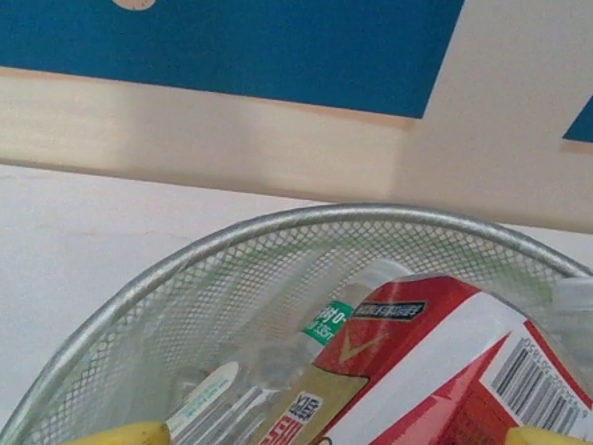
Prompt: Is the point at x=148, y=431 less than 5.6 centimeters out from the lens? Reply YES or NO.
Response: NO.

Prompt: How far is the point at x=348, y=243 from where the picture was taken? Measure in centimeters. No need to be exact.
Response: That's 22 centimeters.

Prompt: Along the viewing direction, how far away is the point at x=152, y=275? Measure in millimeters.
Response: Around 193 millimeters.

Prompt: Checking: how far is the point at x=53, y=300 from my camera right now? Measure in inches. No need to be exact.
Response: About 19 inches.

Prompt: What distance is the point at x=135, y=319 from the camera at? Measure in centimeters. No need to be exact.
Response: Maybe 19 centimeters.

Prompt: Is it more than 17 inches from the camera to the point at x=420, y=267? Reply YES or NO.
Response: NO.

